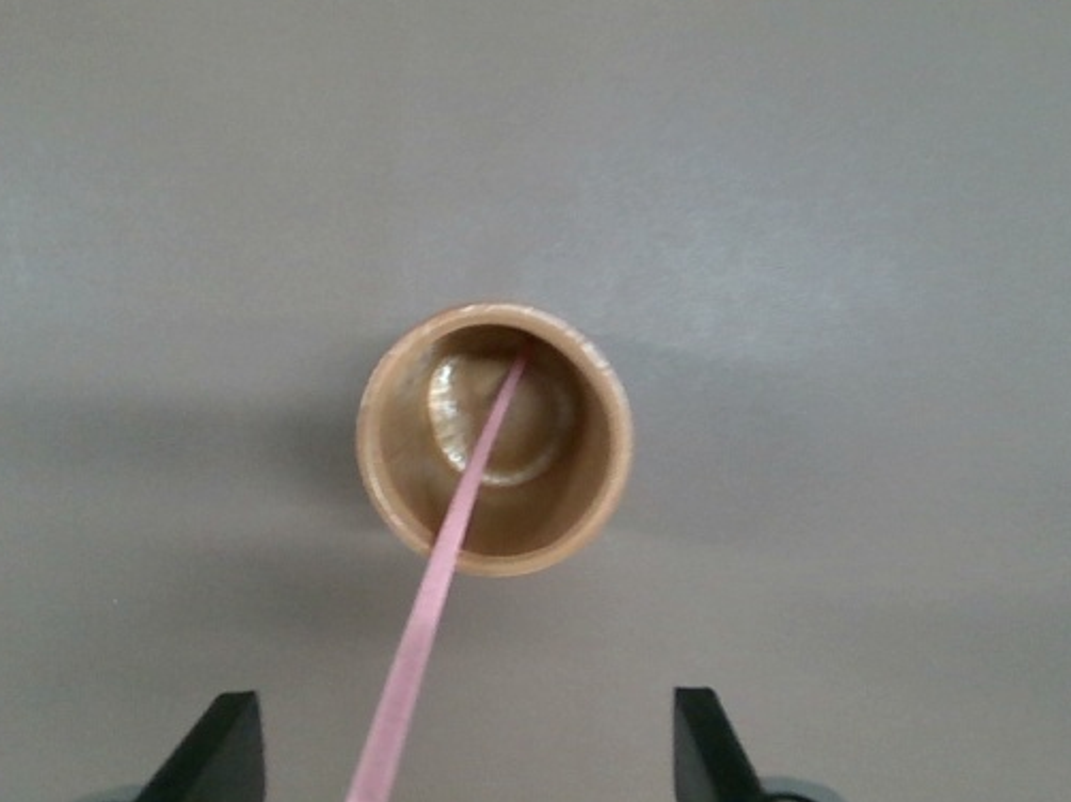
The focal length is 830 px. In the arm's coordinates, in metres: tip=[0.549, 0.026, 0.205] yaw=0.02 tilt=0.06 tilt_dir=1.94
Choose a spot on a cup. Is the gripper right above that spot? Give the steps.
Cup: pixel (604, 472)
Spot straight below the gripper: (501, 518)
Error right in the image ≈ 0.036 m
Error up in the image ≈ 0.036 m
Image right, in the arm's axes = (cos(yaw), sin(yaw)) = (cos(0.02), sin(0.02)) = (1.000, 0.020)
Image up, in the arm's axes = (-sin(yaw), cos(yaw)) = (-0.020, 1.000)
Move = error right · image right + error up · image up = 0.036 · (1.000, 0.020) + 0.036 · (-0.020, 1.000) = (0.035, 0.037) m
New position = tip + move = (0.549, 0.026) + (0.035, 0.037) = (0.584, 0.063) m
Distance to move = √(0.035² + 0.037²) = 0.051 m
Lined up (within 0.02 m)? 0.051 ≥ 0.02, so no
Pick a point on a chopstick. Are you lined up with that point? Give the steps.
Chopstick: pixel (440, 585)
Spot straight below the gripper: (501, 518)
Error right in the image ≈ -0.011 m
Error up in the image ≈ 0.013 m, ignoring height (the point only appears below the landing spot because of the viewpoint)
Image right, in the arm's axes = (cos(yaw), sin(yaw)) = (cos(0.02), sin(0.02)) = (1.000, 0.020)
Image up, in the arm's axes = (-sin(yaw), cos(yaw)) = (-0.020, 1.000)
Move = error right · image right + error up · image up = -0.011 · (1.000, 0.020) + 0.013 · (-0.020, 1.000) = (-0.011, 0.013) m
New position = tip + move = (0.549, 0.026) + (-0.011, 0.013) = (0.538, 0.039) m
Distance to move = √((-0.011)² + 0.013²) = 0.017 m
Lined up (within 0.02 m)? 0.017 < 0.02, so yes
